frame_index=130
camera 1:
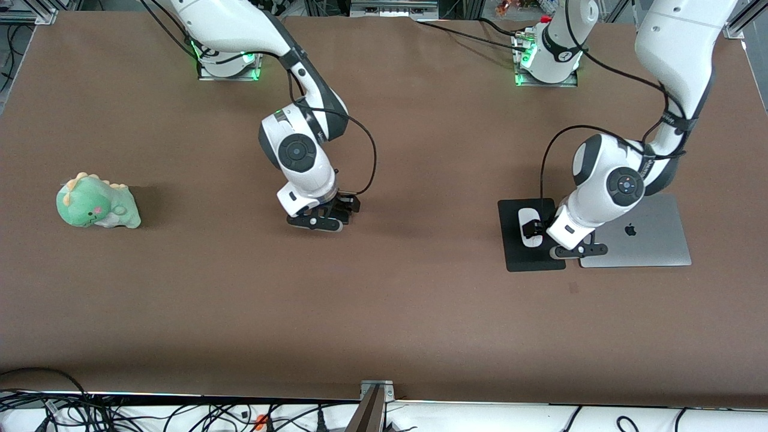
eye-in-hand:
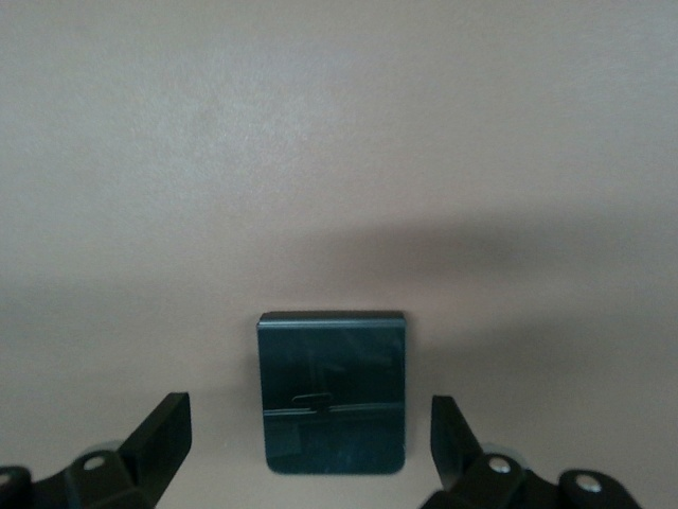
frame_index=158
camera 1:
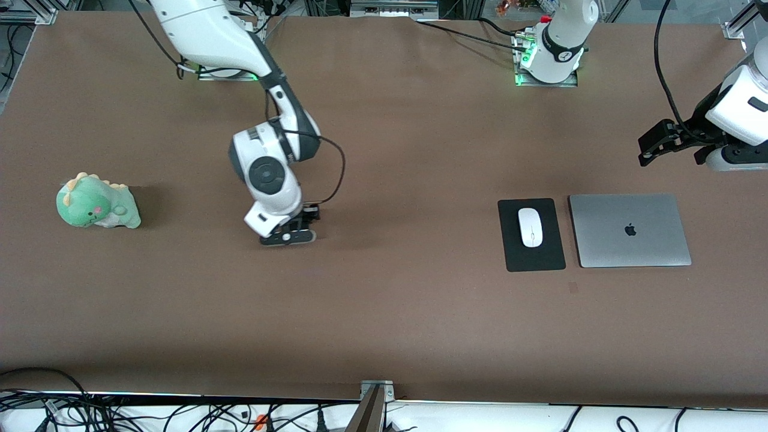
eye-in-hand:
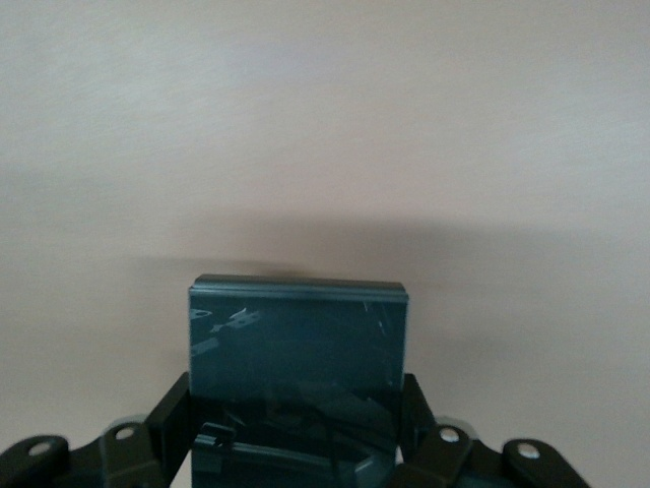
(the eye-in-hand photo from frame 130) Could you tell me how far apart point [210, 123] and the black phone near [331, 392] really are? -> about 14.1 cm
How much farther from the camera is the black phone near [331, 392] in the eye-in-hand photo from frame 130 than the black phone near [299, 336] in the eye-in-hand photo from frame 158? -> 7.1 cm
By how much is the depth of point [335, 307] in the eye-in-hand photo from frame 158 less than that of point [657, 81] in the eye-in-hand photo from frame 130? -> 6.1 cm
